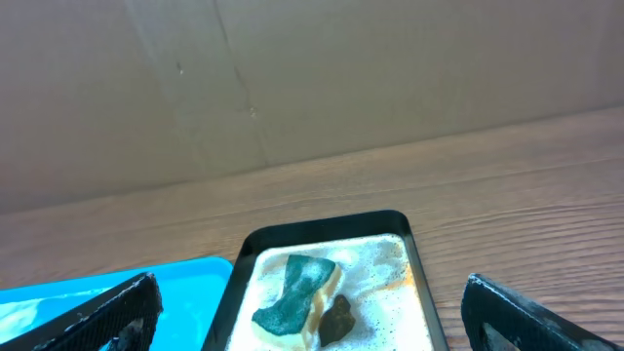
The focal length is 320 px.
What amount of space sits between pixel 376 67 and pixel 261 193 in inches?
11.62

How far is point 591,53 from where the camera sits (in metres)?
0.504

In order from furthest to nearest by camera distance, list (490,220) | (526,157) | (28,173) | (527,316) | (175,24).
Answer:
1. (28,173)
2. (175,24)
3. (526,157)
4. (490,220)
5. (527,316)

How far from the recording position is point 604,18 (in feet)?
1.573

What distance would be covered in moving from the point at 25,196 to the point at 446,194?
93.8 cm

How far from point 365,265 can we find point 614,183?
314 millimetres

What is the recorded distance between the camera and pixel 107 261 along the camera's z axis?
0.475m

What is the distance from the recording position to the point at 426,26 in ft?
1.654

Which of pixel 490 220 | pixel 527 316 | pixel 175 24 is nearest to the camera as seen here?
pixel 527 316

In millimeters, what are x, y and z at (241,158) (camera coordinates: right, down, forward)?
(-139, -33, 651)

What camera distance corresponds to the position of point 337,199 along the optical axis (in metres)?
0.480

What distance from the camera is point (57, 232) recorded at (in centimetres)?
61.2

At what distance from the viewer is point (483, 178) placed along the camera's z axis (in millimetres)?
438

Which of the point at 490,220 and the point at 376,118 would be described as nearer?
the point at 490,220

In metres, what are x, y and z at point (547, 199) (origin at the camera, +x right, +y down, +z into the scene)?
(0.282, 0.030, 0.370)

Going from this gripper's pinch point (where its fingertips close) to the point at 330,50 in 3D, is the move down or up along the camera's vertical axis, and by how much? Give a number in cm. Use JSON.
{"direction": "up", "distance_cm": 24.5}

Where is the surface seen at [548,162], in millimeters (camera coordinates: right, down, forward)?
(334, -17, 437)

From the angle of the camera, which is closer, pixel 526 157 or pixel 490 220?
pixel 490 220

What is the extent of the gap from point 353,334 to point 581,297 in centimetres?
18.8

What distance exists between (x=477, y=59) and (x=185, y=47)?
497mm

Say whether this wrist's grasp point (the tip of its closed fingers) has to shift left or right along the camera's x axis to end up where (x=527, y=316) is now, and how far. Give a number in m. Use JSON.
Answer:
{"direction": "right", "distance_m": 0.047}

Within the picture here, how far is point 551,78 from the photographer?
1.729 feet

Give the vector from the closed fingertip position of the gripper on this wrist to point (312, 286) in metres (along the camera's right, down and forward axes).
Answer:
(0.003, 0.070, 0.200)

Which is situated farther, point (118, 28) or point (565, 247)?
point (118, 28)

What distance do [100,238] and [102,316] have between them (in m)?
0.579

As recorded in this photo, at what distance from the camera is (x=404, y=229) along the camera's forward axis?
0.349 meters

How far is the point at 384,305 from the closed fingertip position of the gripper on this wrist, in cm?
21.4
